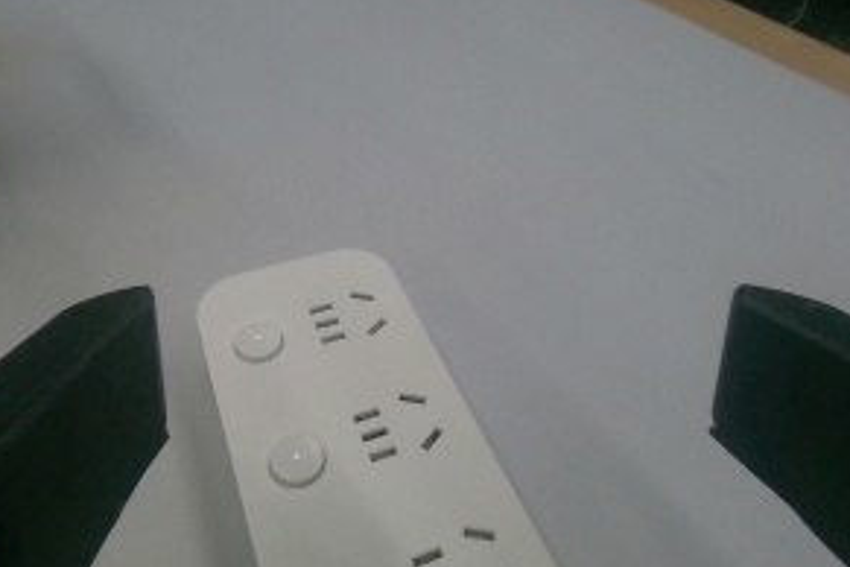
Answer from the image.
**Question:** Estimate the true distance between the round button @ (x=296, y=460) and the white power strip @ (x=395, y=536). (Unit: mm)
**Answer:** 32 mm.

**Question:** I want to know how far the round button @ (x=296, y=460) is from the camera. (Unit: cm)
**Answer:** 16.9 cm.

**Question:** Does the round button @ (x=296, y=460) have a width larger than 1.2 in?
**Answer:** No.

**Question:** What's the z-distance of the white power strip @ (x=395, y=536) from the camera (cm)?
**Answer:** 15.8 cm.

